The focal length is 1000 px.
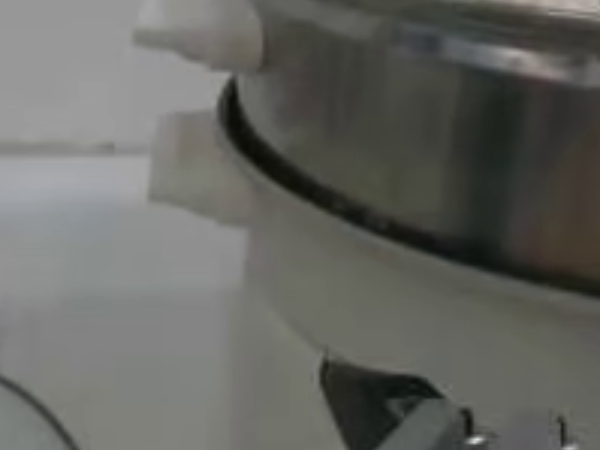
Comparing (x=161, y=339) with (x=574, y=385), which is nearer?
(x=574, y=385)

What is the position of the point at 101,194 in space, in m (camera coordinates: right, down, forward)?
(-0.136, -0.020, 0.673)

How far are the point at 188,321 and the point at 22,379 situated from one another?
0.328 ft

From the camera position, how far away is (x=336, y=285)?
1.081 ft

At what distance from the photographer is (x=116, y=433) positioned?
0.445 metres

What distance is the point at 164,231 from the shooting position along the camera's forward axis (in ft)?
2.071

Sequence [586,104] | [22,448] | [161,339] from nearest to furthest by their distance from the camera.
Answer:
[586,104] < [22,448] < [161,339]

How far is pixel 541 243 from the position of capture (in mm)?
284

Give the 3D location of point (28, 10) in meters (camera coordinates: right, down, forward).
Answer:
(-0.195, -0.155, 0.694)

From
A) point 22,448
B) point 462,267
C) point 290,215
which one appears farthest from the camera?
point 22,448

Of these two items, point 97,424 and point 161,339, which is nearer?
point 97,424

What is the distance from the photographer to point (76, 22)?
2.306 ft

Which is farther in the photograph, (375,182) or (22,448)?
(22,448)

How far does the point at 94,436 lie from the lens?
44.1 cm

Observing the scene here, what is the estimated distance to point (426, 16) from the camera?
28.1cm

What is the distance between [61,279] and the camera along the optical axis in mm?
565

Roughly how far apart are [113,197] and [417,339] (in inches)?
15.43

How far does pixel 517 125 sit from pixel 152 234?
15.02 inches

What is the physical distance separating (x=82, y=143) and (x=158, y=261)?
187 millimetres

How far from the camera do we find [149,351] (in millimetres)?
505

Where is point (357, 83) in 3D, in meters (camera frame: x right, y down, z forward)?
(0.015, -0.042, 0.302)

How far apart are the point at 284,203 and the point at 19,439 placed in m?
0.180
